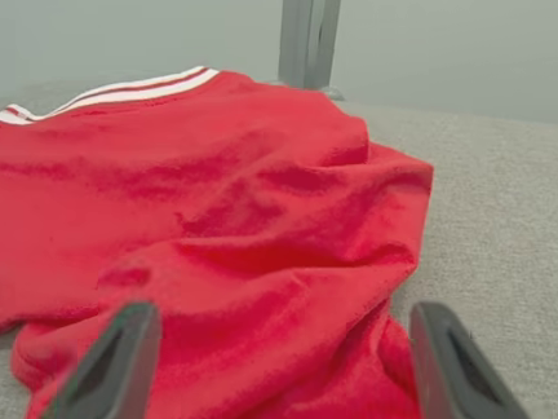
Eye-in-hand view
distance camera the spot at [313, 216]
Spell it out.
twenty-four centimetres

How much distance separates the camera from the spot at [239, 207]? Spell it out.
twenty-five centimetres

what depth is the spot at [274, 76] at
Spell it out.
seventy-five centimetres

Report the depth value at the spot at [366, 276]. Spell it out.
twenty-four centimetres

